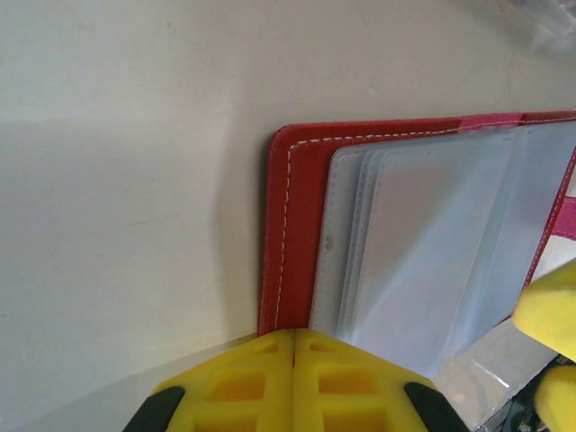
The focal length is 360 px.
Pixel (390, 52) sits 0.08m from the camera.
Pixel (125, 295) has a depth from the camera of 0.07m.
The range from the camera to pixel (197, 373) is 0.07m.
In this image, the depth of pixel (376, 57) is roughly 0.08m.
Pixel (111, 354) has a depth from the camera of 0.07m.
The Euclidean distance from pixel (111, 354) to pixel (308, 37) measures 0.07m.
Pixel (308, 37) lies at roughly 0.07m from the camera.
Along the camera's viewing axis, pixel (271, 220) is 0.07m out.
